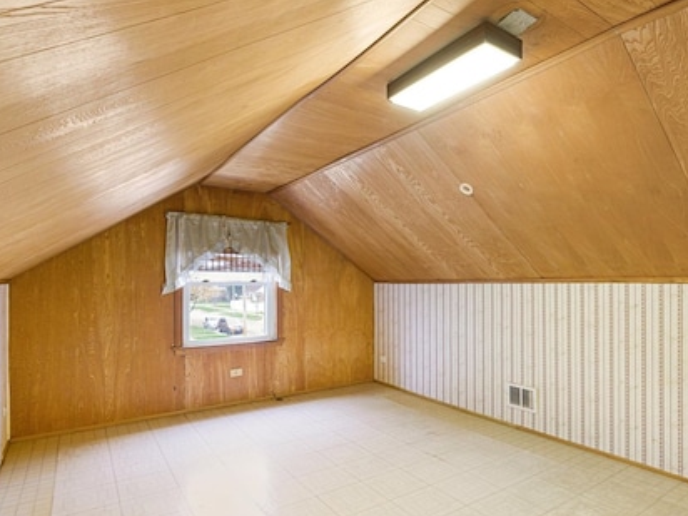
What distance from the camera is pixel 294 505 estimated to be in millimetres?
2625

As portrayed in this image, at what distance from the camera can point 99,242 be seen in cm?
442

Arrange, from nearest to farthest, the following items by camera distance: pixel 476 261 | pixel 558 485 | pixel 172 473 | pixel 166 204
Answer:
pixel 558 485 → pixel 172 473 → pixel 476 261 → pixel 166 204

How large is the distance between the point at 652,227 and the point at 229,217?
3.93 meters

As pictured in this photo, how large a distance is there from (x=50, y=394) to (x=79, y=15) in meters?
4.35

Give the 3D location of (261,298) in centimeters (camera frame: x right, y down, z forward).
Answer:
(-96, 50, 532)

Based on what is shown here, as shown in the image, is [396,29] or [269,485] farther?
[269,485]

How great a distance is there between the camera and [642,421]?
2940mm

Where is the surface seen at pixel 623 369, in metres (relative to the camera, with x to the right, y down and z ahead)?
(2.15, 0.86, 3.10)

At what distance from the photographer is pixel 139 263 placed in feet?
15.0

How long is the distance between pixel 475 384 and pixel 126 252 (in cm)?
372

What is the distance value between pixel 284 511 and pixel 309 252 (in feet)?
11.0

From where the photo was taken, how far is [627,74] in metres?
1.83

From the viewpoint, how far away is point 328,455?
338 cm

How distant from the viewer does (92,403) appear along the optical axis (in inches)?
168

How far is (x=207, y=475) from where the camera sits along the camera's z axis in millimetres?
3125

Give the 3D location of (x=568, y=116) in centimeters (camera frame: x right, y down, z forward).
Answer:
(114, -71, 216)

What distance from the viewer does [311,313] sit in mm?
5479

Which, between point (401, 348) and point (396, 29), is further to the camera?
point (401, 348)

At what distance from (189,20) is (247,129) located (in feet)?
6.08

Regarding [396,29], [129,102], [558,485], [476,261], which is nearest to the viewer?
[129,102]

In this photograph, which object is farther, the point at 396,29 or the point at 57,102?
the point at 396,29

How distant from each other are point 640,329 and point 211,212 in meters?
4.19
